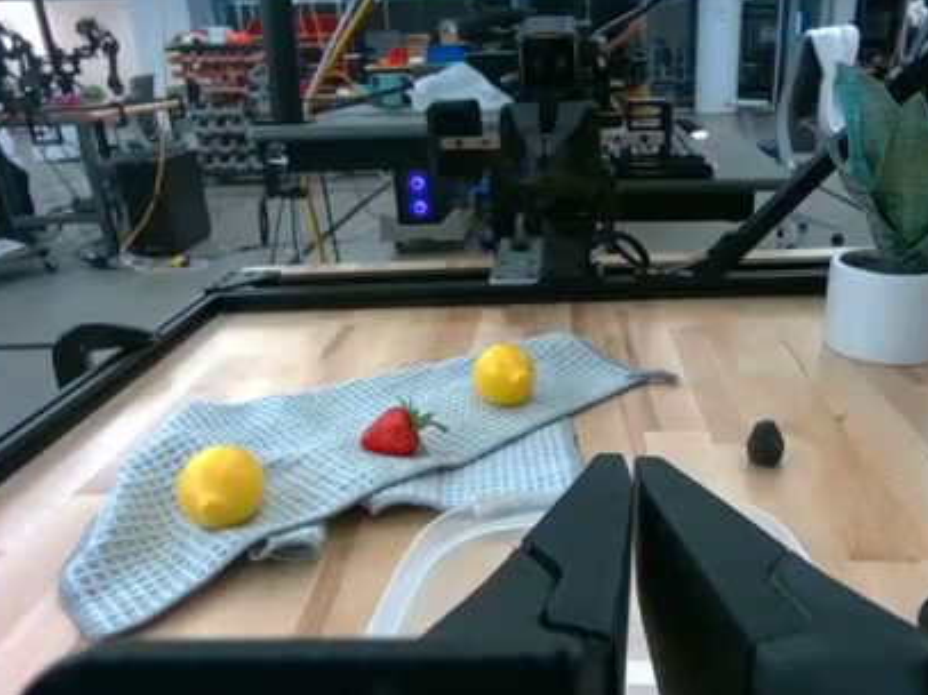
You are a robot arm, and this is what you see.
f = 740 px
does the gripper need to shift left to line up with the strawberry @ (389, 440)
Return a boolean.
true
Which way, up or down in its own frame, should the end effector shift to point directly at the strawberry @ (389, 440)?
down
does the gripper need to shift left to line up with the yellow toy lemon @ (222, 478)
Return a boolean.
true
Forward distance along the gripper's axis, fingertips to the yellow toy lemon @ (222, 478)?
24.4 centimeters
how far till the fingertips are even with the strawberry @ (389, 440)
31.8 centimeters
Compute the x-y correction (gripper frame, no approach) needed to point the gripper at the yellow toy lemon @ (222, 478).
left by 18.9 centimeters and down by 13.7 centimeters
